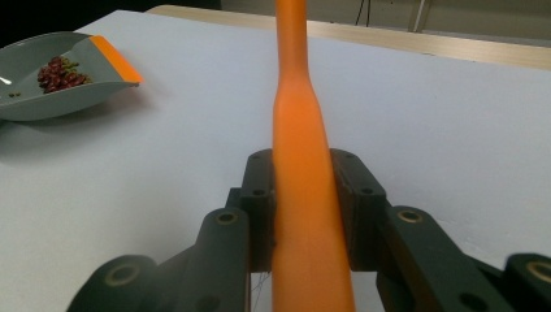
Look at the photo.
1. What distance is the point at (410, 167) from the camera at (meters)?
0.212
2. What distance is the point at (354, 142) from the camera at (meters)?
0.236
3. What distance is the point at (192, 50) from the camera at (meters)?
0.385
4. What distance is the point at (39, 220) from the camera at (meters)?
0.208
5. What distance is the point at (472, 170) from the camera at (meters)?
0.205
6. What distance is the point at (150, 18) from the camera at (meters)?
0.487
